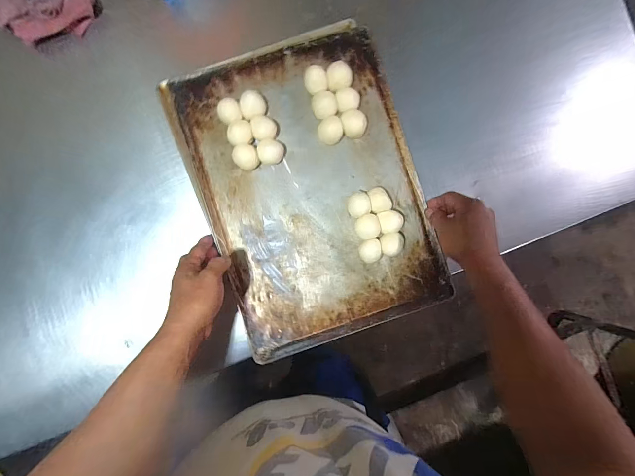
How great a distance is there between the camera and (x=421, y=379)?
1251 millimetres

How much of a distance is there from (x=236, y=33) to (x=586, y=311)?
65.63 inches

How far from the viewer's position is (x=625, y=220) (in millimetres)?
1286

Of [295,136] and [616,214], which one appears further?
[616,214]

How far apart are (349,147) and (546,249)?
4.101 feet

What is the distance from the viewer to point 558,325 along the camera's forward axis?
1.19 meters

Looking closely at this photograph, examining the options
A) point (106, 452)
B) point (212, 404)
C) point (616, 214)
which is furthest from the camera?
point (616, 214)

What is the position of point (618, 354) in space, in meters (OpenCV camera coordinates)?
(1.362, 0.528, 1.383)

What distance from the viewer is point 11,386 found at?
450mm

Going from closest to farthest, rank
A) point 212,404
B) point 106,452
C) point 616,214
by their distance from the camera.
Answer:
point 106,452, point 212,404, point 616,214

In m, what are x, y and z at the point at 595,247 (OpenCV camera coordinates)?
(1.189, 0.039, 1.305)

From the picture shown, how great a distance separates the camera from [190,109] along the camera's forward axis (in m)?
0.46

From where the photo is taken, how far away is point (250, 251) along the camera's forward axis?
46.8 centimetres

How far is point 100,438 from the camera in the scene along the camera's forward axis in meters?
0.28

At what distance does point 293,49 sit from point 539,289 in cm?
144.7

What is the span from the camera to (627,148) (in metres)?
0.56

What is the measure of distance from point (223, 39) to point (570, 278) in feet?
5.14

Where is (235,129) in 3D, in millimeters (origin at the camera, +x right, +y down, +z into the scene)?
(-119, -157, 443)

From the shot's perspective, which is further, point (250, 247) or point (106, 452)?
point (250, 247)

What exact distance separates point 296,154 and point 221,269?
0.21 meters

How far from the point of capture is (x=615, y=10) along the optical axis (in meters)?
0.52

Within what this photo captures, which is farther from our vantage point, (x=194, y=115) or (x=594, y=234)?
(x=594, y=234)

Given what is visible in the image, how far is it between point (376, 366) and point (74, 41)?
1.29 meters
